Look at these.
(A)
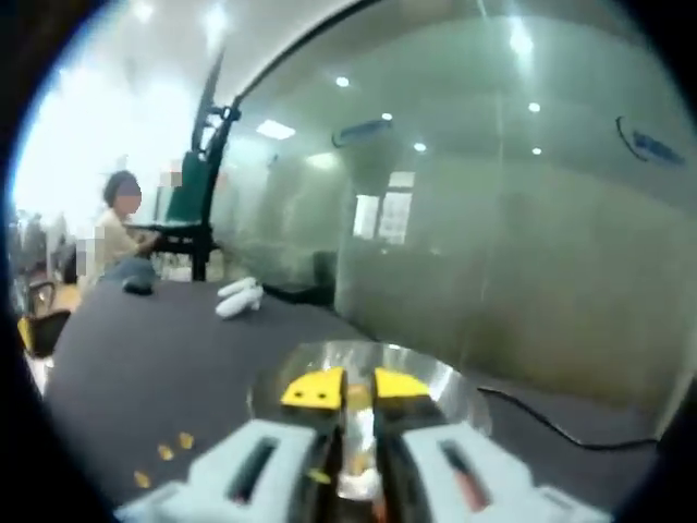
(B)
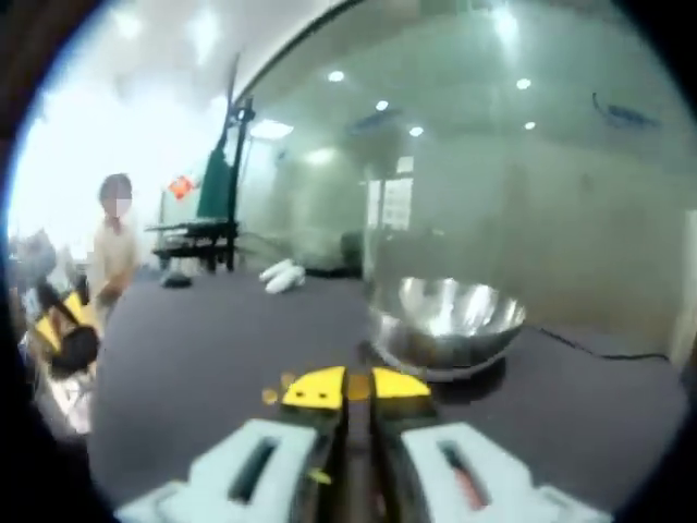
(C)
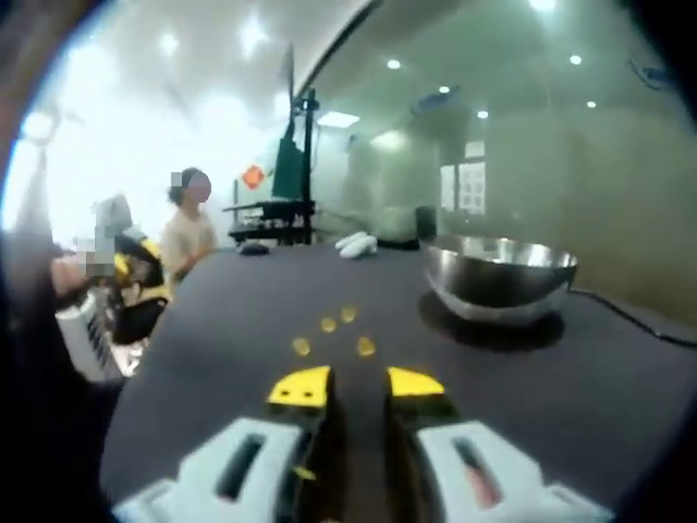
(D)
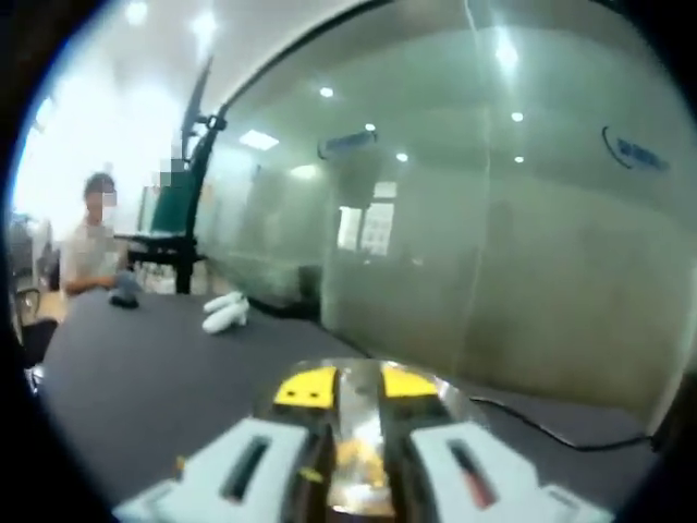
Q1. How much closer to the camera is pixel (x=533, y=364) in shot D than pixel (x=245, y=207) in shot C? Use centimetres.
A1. 52.2 cm

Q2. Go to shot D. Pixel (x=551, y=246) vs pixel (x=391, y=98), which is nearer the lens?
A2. Pixel (x=551, y=246)

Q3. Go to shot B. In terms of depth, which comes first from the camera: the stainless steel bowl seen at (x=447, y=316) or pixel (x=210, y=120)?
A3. The stainless steel bowl seen at (x=447, y=316)

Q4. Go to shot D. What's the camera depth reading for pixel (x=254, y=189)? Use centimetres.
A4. Approximately 100.8 cm

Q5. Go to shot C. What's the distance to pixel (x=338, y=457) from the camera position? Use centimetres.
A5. Approximately 9.3 cm

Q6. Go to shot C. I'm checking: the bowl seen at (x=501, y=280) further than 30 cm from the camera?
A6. No

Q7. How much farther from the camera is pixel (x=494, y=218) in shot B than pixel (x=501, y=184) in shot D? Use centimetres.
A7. 10.2 cm

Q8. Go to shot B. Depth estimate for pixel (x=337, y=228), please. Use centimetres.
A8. Approximately 86.2 cm

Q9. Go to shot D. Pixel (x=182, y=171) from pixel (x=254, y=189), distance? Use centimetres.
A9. Approximately 43.9 cm

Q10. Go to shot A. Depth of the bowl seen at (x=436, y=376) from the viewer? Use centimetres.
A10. Approximately 21.3 cm

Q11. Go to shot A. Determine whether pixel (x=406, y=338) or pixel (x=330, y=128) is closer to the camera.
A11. Pixel (x=406, y=338)

